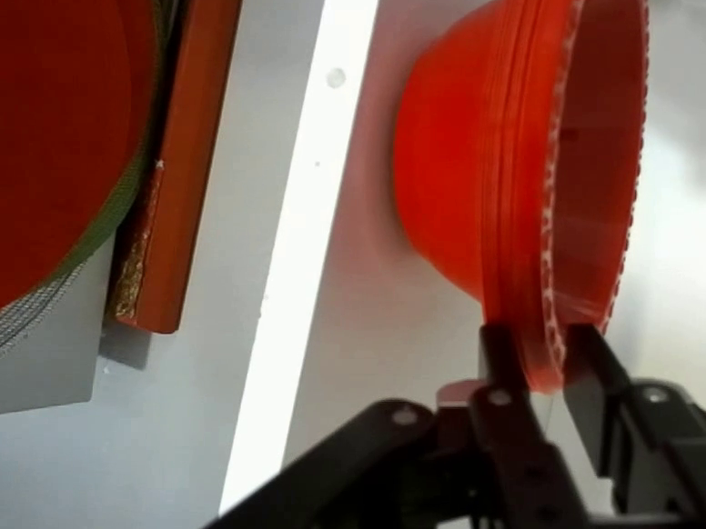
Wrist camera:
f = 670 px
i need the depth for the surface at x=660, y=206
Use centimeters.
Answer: About 41.5 centimeters
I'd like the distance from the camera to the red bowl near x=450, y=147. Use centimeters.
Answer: About 18.2 centimeters
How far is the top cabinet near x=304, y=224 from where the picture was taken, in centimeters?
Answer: About 20.0 centimeters
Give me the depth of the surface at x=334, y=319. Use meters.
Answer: About 0.205 meters
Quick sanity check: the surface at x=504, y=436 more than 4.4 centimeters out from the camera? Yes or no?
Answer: Yes
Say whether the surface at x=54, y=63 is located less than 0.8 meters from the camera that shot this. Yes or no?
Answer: Yes
